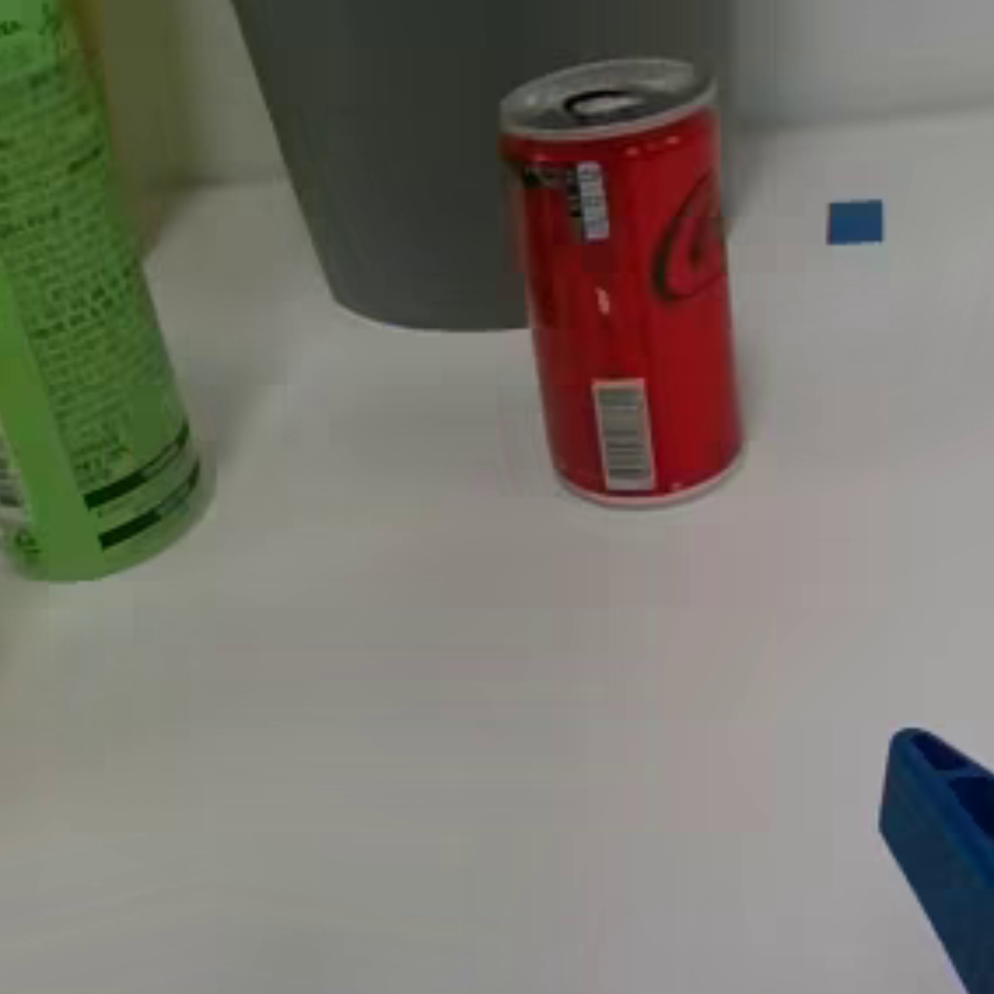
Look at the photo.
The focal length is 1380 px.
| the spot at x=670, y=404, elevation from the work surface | 3 cm. |
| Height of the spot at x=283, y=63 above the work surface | 10 cm. |
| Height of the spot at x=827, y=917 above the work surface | 0 cm. |
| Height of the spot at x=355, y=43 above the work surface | 10 cm. |
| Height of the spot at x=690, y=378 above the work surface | 4 cm. |
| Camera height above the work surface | 21 cm. |
